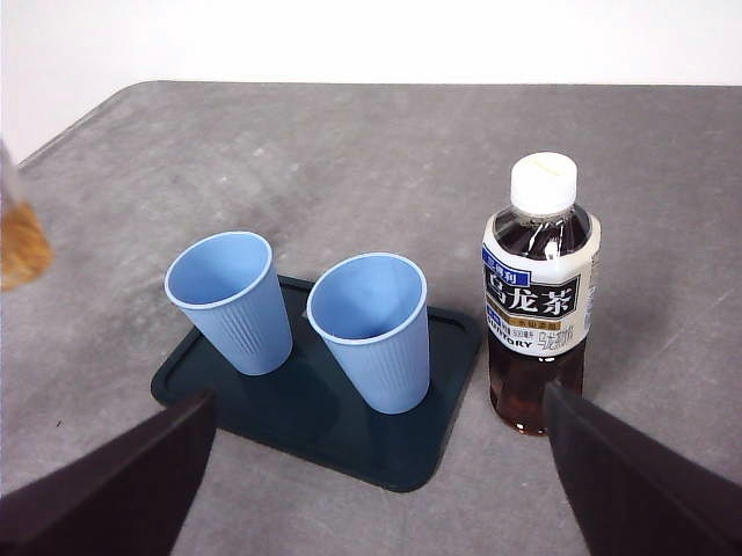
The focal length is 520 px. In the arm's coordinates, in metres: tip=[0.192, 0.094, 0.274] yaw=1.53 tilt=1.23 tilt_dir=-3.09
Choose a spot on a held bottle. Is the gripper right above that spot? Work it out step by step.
Held bottle: at (17, 238)
Going straight down, the gripper lands: below the picture
Gap right in the picture: about -0.248 m
Gap up in the picture: about 0.192 m
Picture right, in the arm's axes = (cos(yaw), sin(yaw)) = (cos(1.53), sin(1.53)) = (0.041, 0.999)
Picture up, in the arm's axes = (-sin(yaw), cos(yaw)) = (-0.999, 0.041)
Move = gap right * picture right + gap up * picture up = -0.248 * (0.041, 0.999) + 0.192 * (-0.999, 0.041) = (-0.202, -0.240) m
Goal = tip + move = (0.192, 0.094) + (-0.202, -0.240) = (-0.010, -0.146) m
Length of the move = sqrt((-0.202)^2 + (-0.240)^2) = 0.314 m
Lined up (within 0.02 m)? 0.314 >= 0.02, so no
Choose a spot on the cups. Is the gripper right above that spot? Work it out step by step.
Cups: at (230, 299)
Going straight down, the gripper lands: below the picture
Gap right in the picture: about -0.142 m
Gap up in the picture: about 0.197 m
Picture right, in the arm's axes = (cos(yaw), sin(yaw)) = (cos(1.53), sin(1.53)) = (0.041, 0.999)
Picture up, in the arm's axes = (-sin(yaw), cos(yaw)) = (-0.999, 0.041)
Move = gap right * picture right + gap up * picture up = -0.142 * (0.041, 0.999) + 0.197 * (-0.999, 0.041) = (-0.203, -0.134) m
Goal = tip + move = (0.192, 0.094) + (-0.203, -0.134) = (-0.011, -0.040) m
Length of the move = sqrt((-0.203)^2 + (-0.134)^2) = 0.243 m
Lined up (within 0.02 m)? 0.243 >= 0.02, so no
